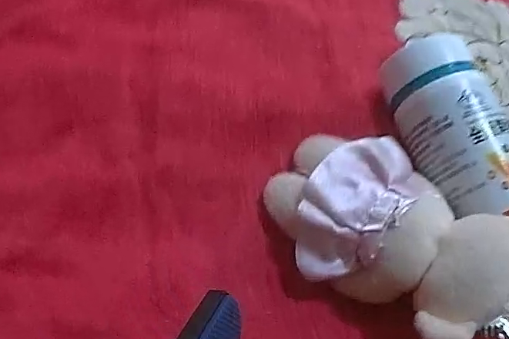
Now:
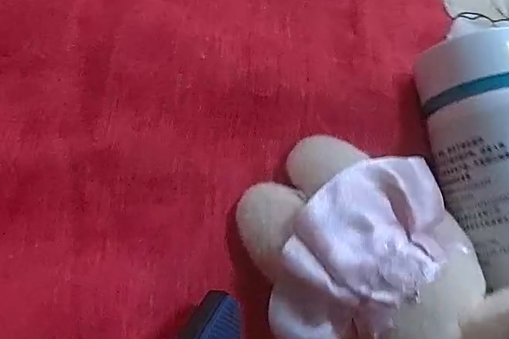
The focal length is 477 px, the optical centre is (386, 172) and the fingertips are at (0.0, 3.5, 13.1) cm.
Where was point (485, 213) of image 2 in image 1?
[446, 169]
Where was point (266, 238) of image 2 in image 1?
[286, 206]
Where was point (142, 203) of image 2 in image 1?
[196, 201]
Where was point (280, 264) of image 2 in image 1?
[298, 220]
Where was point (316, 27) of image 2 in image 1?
[301, 64]
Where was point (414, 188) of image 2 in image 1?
[385, 154]
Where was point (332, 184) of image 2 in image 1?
[326, 161]
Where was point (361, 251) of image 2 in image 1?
[353, 200]
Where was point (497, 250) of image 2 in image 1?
[460, 194]
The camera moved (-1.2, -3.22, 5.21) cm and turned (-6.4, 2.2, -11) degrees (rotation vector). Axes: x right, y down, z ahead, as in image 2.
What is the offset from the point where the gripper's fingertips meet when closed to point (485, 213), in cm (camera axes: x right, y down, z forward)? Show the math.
Same point in image 1: (446, 169)
Lens distortion: small
With the camera's turn undone = (446, 169) rotated by (6.4, -2.2, 11) degrees = (432, 126)
Shift in y = 126 - 213 = -87 px
Pixels from centre = 126 - 172 = -46 px
Depth = (focal length * move down - pixels from centre * move ahead) / shift = (477 * (-3.22) - (-46) * 5.21) / (-87) = (-1535.94 - (-239.66)) / (-87) = -1296.28 / (-87) = 14.9 cm
Right of the camera = (x - centre x) * depth / focal length = (485 - 386) * 14.9 / 477 = 3.1 cm
Down from the camera = (y - centre y) * depth / focal length = (213 - 172) * 14.9 / 477 = 1.3 cm
From the fingertips = (right, down, depth) - fingertips = (3.1, 1.3, 14.9) - (0.0, 3.5, 13.1) = (3.1, -2.2, 1.8) cm
Is that point where the fingertips would close? no
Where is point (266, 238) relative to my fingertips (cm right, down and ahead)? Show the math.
Same point in image 1: (286, 206)
Lens distortion: small
With the camera's turn undone = (286, 206) rotated by (6.4, -2.2, 11) degrees = (267, 131)
Shift in y = 131 - 238 = -107 px
Pixels from centre = 131 - 172 = -41 px
Depth = (focal length * move down - pixels from centre * move ahead) / shift = (477 * (-3.22) - (-41) * 5.21) / (-107) = (-1535.94 - (-213.61)) / (-107) = -1322.33 / (-107) = 12.4 cm
Right of the camera = (x - centre x) * depth / focal length = (266 - 386) * 12.4 / 477 = -3.1 cm
Down from the camera = (y - centre y) * depth / focal length = (238 - 172) * 12.4 / 477 = 1.7 cm
From the fingertips = (right, down, depth) - fingertips = (-3.1, 1.7, 12.4) - (0.0, 3.5, 13.1) = (-3.1, -1.8, -0.7) cm
Is that point where the fingertips would close? maybe
